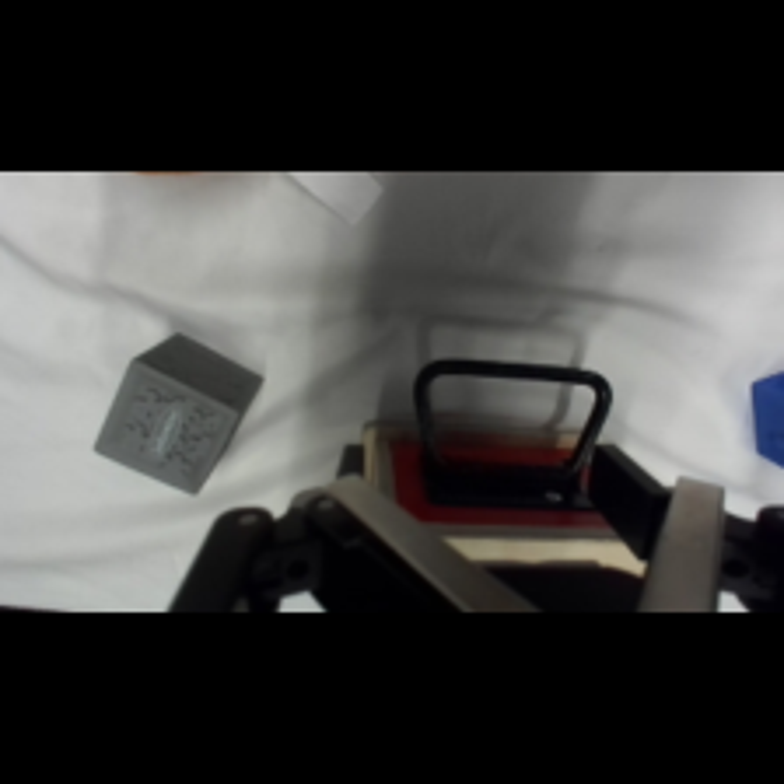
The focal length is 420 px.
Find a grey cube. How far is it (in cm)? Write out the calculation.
Location: (176, 407)
Endpoints: (147, 473), (208, 351)
Size in pixels = sqrt((208 - 147)^2 + (473 - 351)^2) = 136 px
True size: about 7.3 cm
Depth = focal length * true size / size in pixels = 420 * 7.3 / 136 = 22.5 cm
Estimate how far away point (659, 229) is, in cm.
23.9
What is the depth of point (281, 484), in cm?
28.5
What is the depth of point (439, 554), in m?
0.08
